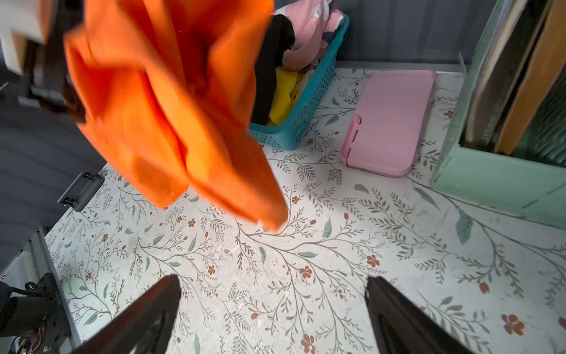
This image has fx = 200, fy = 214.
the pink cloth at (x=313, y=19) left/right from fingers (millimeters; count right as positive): 53
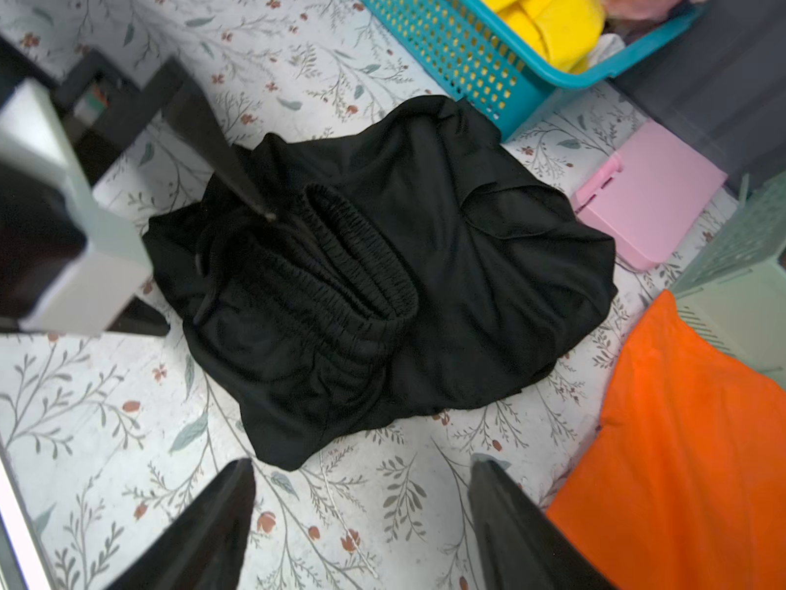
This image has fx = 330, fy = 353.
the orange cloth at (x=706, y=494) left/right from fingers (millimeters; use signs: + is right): 263
